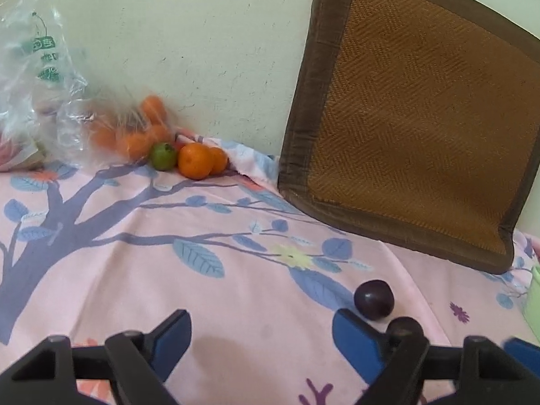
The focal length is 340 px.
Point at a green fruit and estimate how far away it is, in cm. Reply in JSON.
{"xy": [163, 156], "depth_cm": 33.0}
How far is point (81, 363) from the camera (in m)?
0.08
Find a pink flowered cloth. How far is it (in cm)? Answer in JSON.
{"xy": [1, 263], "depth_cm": 15.8}
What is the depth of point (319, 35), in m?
0.34
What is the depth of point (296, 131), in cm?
39.8
